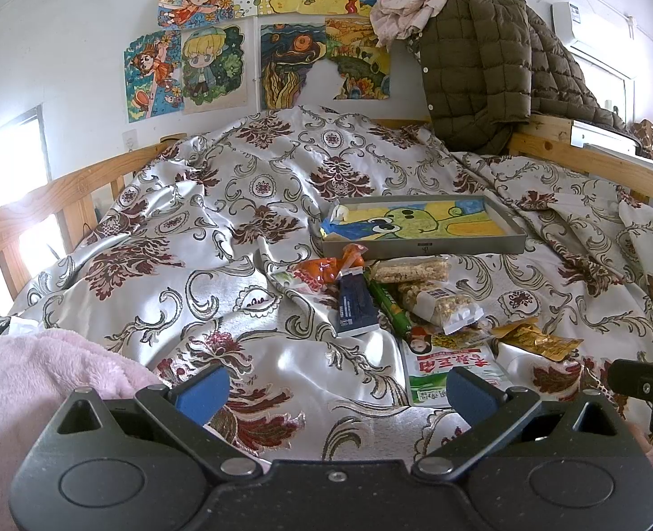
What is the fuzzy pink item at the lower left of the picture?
It is a soft, fluffy piece of fabric that looks like a blanket.

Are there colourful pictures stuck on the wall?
Yes, there are several.

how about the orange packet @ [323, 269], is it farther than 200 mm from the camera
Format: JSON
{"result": true}

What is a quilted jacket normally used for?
It is worn to keep a person warm in cold weather.

